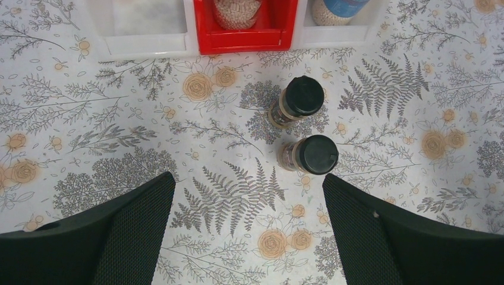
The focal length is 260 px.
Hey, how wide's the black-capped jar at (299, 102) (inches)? about 1.4 inches
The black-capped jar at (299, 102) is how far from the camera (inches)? about 10.1 inches
